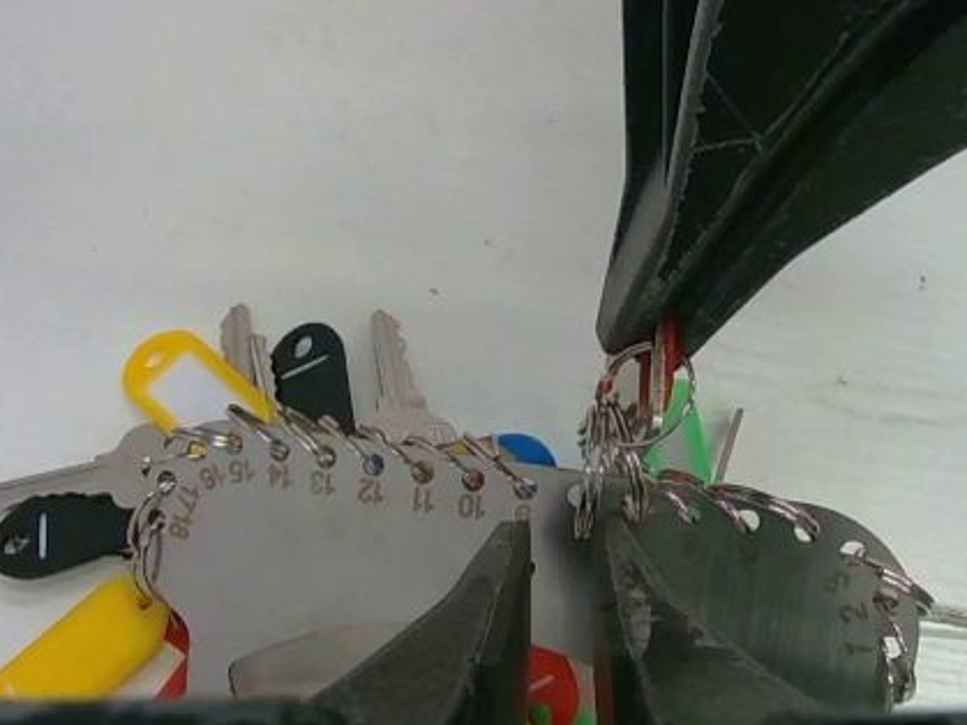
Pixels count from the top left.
After a vertical cut through the gripper's center, which piece, right or left, should I keep to hold on to the yellow tag located at (176, 377)?
left
A vertical line starts at the photo's centre and slides sideways. To cross the black key located at (54, 534) before reaching a side edge, which way should it slide, right or left?
left
